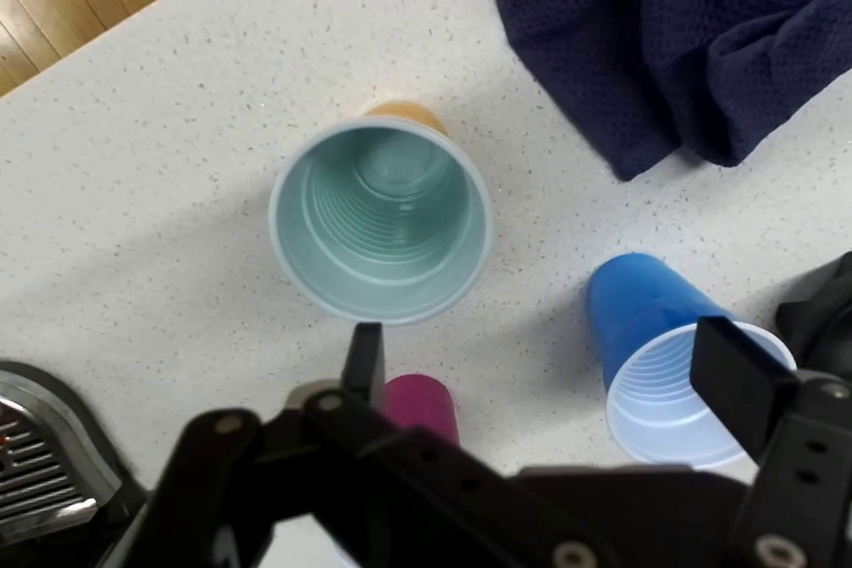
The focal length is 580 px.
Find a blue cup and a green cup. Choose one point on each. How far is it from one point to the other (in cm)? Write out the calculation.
Blue cup: pixel (648, 306), depth ≈ 30.3 cm
Green cup: pixel (381, 210), depth ≈ 33.8 cm
Gap in the image plane ≈ 15.3 cm
Depth gap = 33.8 − 30.3 = 3.5 cm
Distance = √(gap in the image plane² + depth gap²) = √(15.3² + 3.5²) = 15.7 cm
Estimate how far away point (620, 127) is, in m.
0.334
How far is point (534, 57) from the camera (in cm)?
31.9
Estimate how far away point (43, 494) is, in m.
0.431
